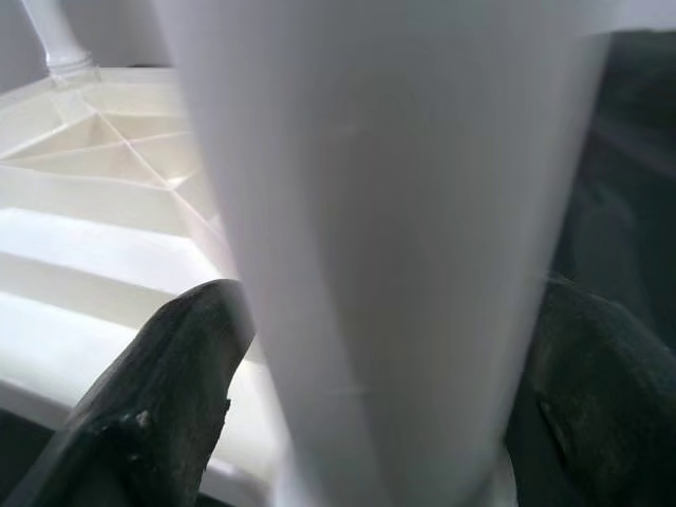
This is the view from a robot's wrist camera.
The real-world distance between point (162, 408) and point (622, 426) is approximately 3 in.
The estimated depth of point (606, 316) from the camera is 3 in.
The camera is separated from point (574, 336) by 3 in.
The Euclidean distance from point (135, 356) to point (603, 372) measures 3 in.
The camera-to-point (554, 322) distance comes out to 3 in.
